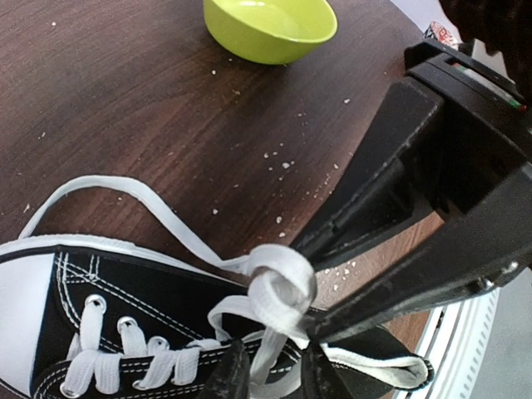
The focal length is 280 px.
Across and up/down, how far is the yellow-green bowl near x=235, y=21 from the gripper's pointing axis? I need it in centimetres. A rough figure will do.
left by 3; up by 13

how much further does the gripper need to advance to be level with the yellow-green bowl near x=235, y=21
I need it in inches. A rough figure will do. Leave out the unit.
5

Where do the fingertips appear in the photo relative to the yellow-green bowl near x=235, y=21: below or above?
below

